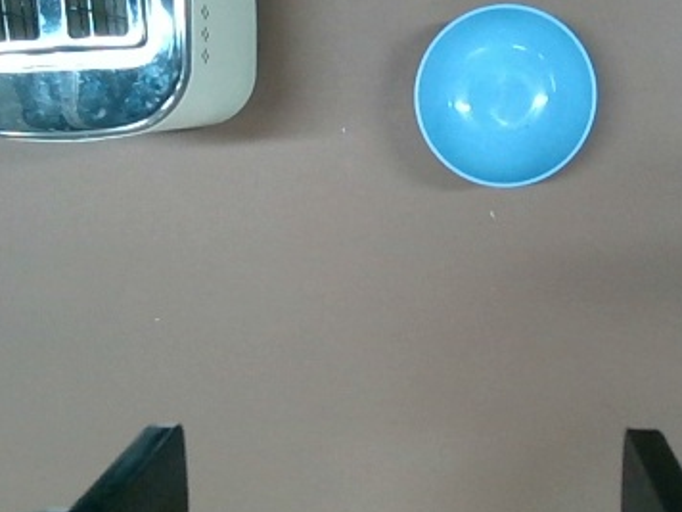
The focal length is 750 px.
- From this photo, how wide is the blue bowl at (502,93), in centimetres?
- 14.1 cm
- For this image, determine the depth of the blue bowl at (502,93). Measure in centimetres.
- 59.4 cm
